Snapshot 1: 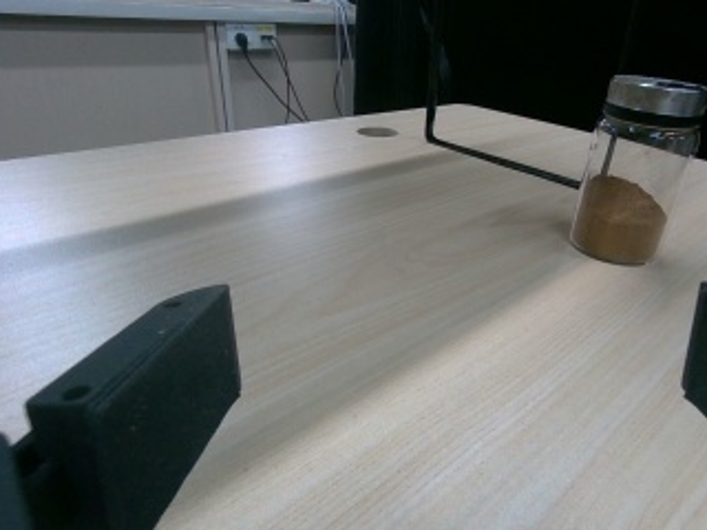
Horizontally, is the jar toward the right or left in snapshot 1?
right
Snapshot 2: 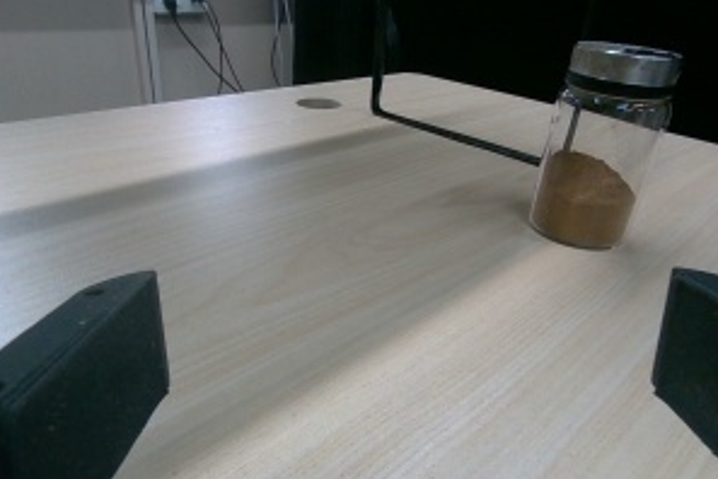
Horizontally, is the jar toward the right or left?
right
